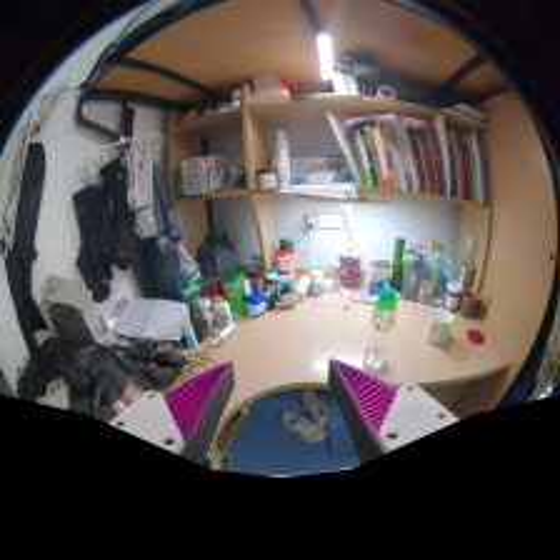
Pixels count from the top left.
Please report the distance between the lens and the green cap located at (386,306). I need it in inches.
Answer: Roughly 18.4 inches
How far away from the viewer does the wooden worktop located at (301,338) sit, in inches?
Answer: Roughly 27.4 inches
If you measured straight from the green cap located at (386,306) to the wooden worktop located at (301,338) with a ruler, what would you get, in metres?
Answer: Roughly 0.318 metres
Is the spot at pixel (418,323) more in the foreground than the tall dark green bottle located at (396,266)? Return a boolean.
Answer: True
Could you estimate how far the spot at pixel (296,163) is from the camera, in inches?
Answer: Roughly 34.5 inches
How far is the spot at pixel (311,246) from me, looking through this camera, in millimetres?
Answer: Roughly 1154 millimetres
